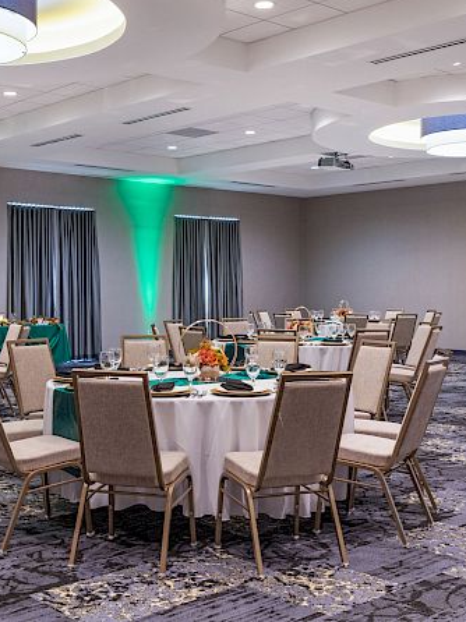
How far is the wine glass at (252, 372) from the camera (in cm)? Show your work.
Opposite edges: (250, 360), (252, 387)
Physical span ≈ 16.7 cm
Apparent span = √((252 − 250)² + (387 − 360)²) = 27 px
Focal length ≈ 860 px
Depth = focal length × physical span ÷ apparent span = 860 × 16.7 ÷ 27 = 531.9 cm
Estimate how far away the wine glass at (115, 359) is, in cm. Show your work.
Opposite edges: (114, 348), (116, 369)
Physical span ≈ 13.0 cm
Apparent span = √((116 − 114)² + (369 − 348)²) = 21 px
Depth = focal length × physical span ÷ apparent span = 860 × 13.0 ÷ 21 = 532.4 cm
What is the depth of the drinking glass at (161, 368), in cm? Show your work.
Opposite edges: (161, 354), (160, 379)
Physical span ≈ 15.5 cm
Apparent span = √((161 − 160)² + (379 − 354)²) = 25 px
Depth = focal length × physical span ÷ apparent span = 860 × 15.5 ÷ 25 = 533.2 cm
